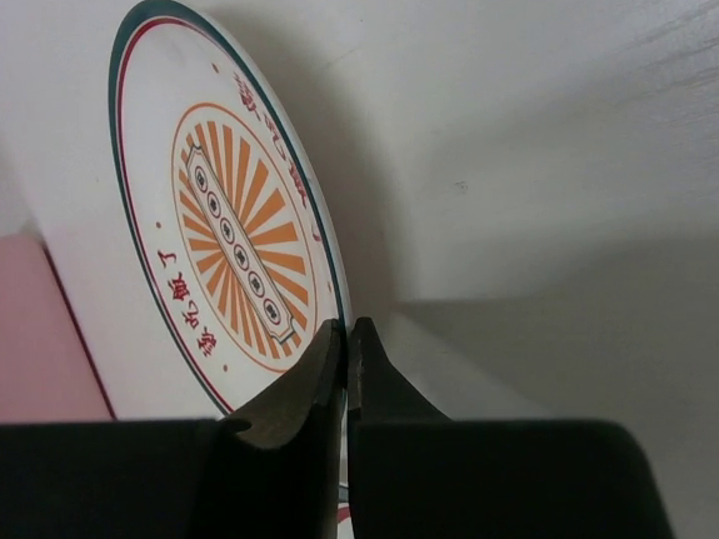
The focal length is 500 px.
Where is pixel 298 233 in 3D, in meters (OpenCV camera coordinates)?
(-0.020, -0.012, 0.163)

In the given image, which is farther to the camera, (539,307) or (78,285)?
(78,285)

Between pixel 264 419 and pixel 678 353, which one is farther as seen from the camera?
pixel 678 353

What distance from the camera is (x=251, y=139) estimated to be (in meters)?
0.16

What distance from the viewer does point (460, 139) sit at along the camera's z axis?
11.9cm

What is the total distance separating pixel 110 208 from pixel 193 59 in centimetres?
17.9

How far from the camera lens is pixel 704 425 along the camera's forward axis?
100 mm

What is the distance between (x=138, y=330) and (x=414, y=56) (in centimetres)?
30.9

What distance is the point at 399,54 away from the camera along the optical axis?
12.3cm

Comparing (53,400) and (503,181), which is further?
(53,400)

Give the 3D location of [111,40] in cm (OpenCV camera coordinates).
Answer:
(-12.0, -11.1, 23.8)

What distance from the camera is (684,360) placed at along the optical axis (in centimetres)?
9.9

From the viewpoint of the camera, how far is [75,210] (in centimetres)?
37.5

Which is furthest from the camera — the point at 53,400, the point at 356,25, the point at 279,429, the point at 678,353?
the point at 53,400

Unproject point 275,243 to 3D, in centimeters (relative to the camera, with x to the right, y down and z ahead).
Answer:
(-2.9, -0.9, 17.4)

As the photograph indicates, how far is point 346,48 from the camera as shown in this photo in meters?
0.14

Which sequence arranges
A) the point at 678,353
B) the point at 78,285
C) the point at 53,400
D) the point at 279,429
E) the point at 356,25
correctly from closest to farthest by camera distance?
the point at 279,429 → the point at 678,353 → the point at 356,25 → the point at 78,285 → the point at 53,400

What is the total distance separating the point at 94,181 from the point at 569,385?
31.4cm

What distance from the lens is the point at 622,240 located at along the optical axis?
100 millimetres

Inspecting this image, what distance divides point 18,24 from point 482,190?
36.6 cm

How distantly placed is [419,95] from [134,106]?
0.15 meters

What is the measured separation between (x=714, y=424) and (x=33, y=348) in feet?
1.79

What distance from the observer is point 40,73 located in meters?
0.33
